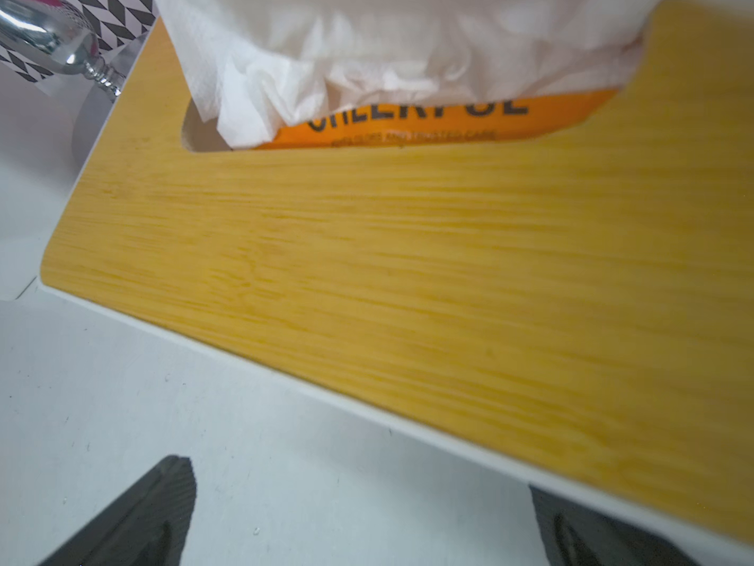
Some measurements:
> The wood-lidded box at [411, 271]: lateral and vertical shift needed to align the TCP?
right by 0.014 metres / up by 0.055 metres
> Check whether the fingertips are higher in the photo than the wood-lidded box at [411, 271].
no
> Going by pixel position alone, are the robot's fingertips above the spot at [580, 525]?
yes
